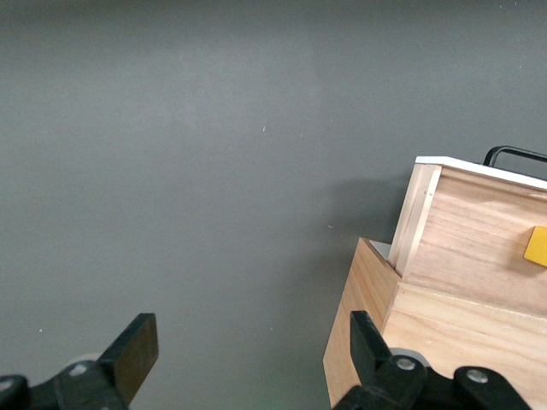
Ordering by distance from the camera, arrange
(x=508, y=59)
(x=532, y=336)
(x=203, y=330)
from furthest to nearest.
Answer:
(x=203, y=330) > (x=508, y=59) > (x=532, y=336)

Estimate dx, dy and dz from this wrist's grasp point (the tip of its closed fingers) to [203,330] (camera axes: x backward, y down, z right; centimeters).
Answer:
(-47.9, 17.5, -13.1)

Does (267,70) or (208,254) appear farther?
(208,254)

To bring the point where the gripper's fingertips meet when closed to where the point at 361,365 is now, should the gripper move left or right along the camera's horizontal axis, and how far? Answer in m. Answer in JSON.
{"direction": "right", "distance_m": 0.045}

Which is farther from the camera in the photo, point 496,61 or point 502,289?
point 496,61

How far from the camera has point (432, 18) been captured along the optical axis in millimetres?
520

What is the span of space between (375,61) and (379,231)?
0.285 meters

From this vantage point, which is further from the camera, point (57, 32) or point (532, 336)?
point (57, 32)

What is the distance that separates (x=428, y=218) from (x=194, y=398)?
579mm

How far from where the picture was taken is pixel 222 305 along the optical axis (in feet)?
2.072

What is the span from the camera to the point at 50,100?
22.20 inches

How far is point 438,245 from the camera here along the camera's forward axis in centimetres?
46.2

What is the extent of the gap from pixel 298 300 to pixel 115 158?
41.9 centimetres

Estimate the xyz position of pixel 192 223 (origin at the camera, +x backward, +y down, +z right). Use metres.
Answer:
(-0.600, 0.027, -0.151)

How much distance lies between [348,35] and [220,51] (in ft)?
0.682

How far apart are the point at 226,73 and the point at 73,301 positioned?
0.520 meters

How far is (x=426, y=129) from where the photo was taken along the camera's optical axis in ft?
1.817

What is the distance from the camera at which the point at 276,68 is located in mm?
543

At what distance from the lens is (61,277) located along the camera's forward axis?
0.630 metres

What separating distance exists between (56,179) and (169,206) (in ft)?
0.687

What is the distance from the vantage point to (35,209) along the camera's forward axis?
0.605m

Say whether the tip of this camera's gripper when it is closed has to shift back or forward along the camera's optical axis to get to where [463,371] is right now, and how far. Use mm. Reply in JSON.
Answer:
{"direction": "back", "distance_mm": 64}

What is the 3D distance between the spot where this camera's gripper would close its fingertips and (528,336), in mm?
396

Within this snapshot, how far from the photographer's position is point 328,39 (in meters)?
0.531

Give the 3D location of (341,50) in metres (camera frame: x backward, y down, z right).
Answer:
(-0.534, -0.256, 0.106)

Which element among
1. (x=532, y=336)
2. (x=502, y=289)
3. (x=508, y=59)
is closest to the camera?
(x=532, y=336)

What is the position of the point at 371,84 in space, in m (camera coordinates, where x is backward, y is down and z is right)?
(-0.543, -0.204, 0.157)
